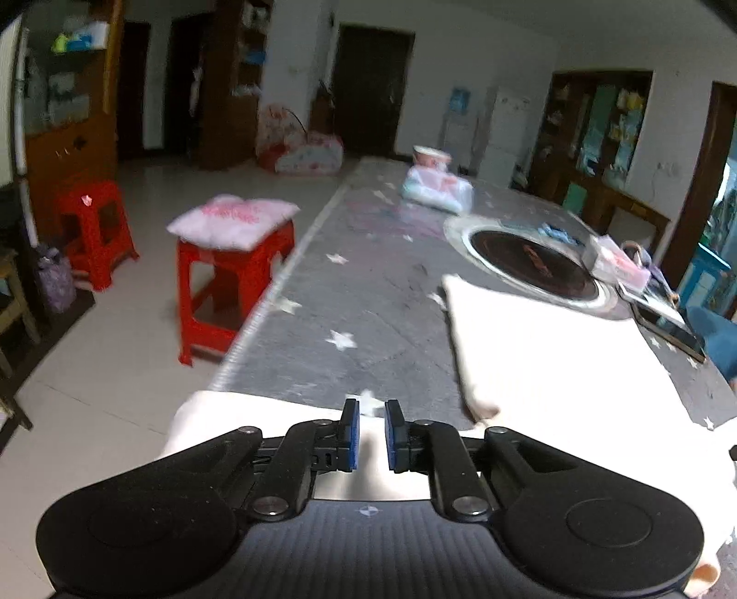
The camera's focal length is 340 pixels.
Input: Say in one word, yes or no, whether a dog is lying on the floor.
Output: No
Input: I need to know which is nearer the camera, the red stool located at (230, 285) or the point at (554, 115). Reply in plain English.
Output: The red stool located at (230, 285) is nearer the lens.
Input: Which of the point at (284, 67) and the point at (520, 369) is at the greater distance from the camera? Reply in plain English.
Output: Probably the point at (284, 67).
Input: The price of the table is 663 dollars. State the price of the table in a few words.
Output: 663 dollars
Input: Which of these two is further from the camera: the point at (438, 99), the point at (302, 46)? Reply in plain English.
Output: The point at (438, 99) sits farther back.
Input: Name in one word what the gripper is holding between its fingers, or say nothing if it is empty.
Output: Nothing
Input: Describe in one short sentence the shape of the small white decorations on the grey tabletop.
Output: They are shaped like stars.
Input: Is the point at (553, 371) further back in the scene than the point at (514, 318)? (yes/no)
Output: no
